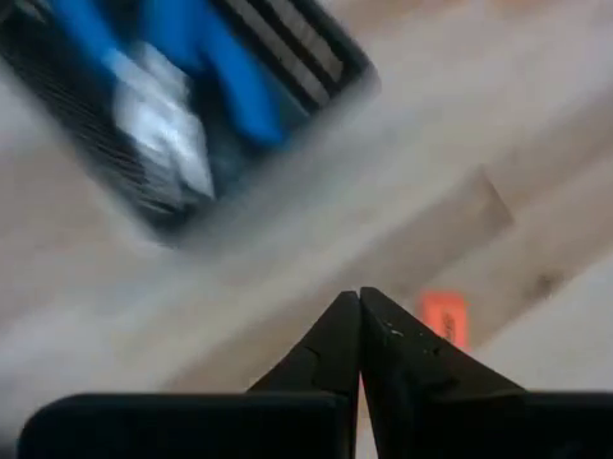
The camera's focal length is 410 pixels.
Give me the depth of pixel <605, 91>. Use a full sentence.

Pixel <605, 91> has a depth from the camera of 258 millimetres.

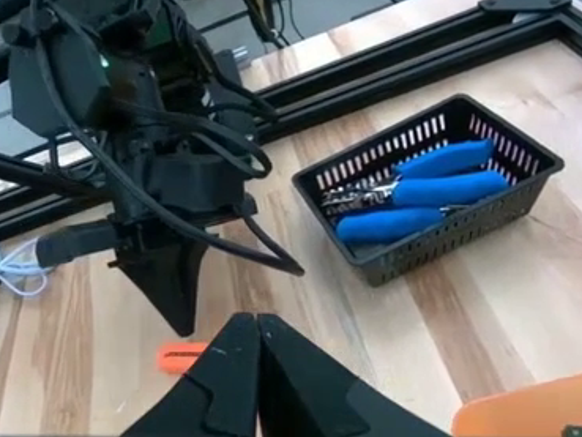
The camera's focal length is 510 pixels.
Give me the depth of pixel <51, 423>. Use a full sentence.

Pixel <51, 423> has a depth from the camera of 382 millimetres.

